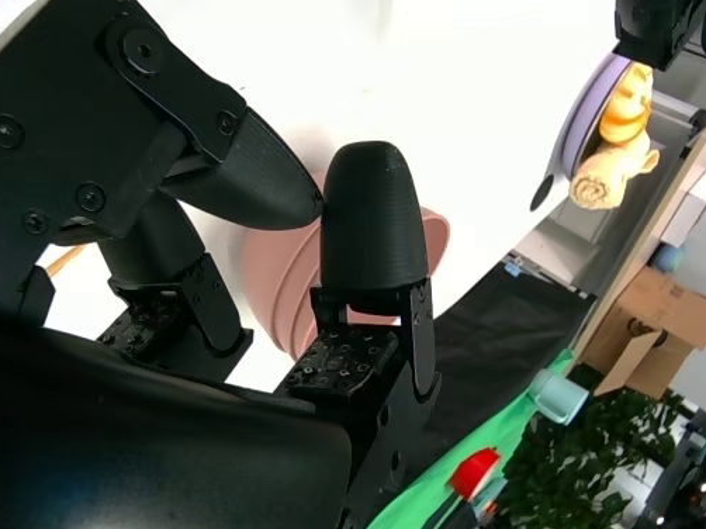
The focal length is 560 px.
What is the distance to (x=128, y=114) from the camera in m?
0.08

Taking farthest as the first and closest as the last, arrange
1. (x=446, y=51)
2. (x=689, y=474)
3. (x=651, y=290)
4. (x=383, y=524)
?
(x=689, y=474), (x=651, y=290), (x=383, y=524), (x=446, y=51)

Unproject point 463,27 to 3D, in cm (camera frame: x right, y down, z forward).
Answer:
(8.1, -17.4, 41.5)

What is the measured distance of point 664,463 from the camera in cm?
319.7

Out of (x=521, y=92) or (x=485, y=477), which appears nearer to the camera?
(x=521, y=92)

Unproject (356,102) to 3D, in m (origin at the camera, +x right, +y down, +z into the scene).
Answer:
(0.002, -0.104, 0.364)

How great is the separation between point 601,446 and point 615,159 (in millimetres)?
2959

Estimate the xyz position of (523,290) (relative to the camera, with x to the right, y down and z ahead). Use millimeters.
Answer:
(324, 50, 1044)

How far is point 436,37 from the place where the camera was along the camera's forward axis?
394 mm

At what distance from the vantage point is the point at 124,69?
8.0 cm

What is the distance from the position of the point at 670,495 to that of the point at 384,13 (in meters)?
5.49

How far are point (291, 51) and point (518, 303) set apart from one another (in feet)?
2.71

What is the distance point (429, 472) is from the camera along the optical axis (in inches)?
32.68

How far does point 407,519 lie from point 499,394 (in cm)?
26.7

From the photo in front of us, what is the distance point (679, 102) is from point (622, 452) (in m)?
2.41

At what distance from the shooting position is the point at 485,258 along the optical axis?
2.432 feet

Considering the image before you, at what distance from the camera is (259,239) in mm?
339

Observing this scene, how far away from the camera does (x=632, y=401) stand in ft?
10.12

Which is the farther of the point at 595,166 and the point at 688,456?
the point at 688,456

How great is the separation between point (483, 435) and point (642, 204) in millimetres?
1002

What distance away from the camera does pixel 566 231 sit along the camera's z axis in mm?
1726

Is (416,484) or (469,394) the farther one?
(469,394)

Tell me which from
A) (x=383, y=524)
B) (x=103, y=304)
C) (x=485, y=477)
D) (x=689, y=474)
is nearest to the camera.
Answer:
(x=103, y=304)
